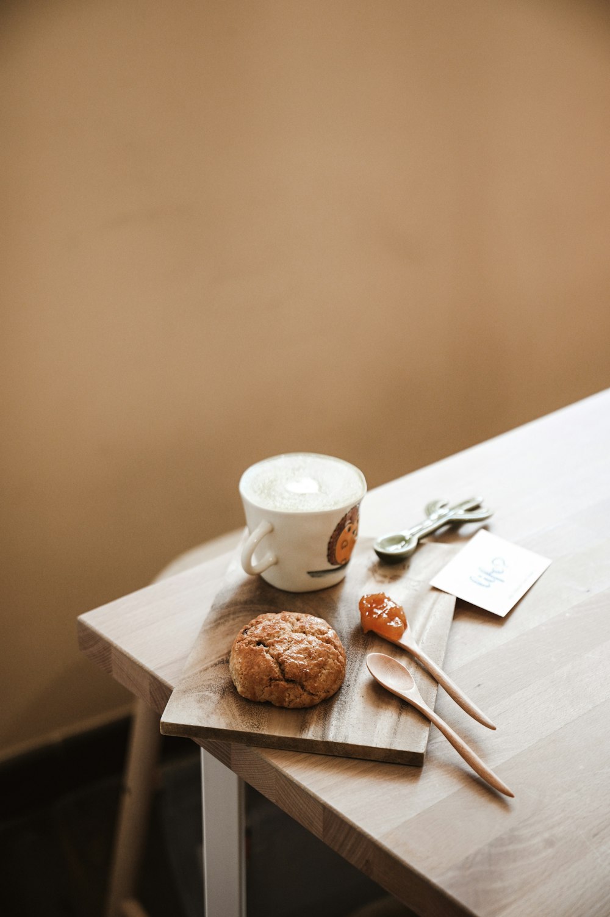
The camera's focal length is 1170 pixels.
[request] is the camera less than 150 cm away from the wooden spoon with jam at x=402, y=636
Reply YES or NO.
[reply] YES
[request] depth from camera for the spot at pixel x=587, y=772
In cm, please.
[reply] 69.9 cm
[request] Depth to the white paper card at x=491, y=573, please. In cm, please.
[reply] 86.2 cm
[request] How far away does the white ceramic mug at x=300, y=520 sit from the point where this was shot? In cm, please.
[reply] 80.1 cm
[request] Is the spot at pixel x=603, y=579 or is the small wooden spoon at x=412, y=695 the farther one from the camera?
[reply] the spot at pixel x=603, y=579
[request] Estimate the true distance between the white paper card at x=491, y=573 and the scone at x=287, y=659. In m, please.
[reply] 0.202 m
